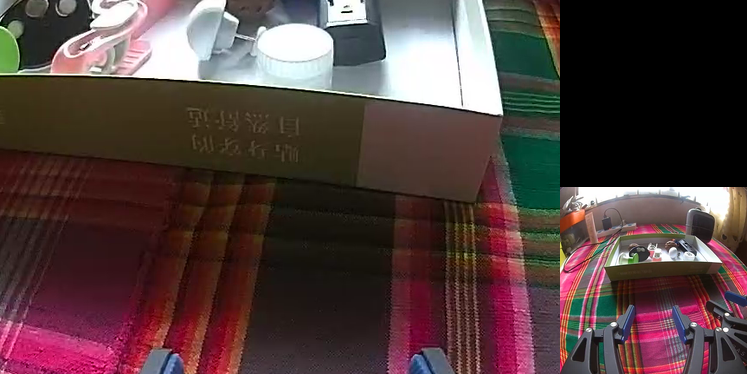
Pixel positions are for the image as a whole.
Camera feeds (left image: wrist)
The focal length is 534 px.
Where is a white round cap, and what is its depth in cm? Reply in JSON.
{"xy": [296, 50], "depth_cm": 17.7}
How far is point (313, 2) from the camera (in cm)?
23.0
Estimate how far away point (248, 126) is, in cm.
14.8
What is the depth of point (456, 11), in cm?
22.3
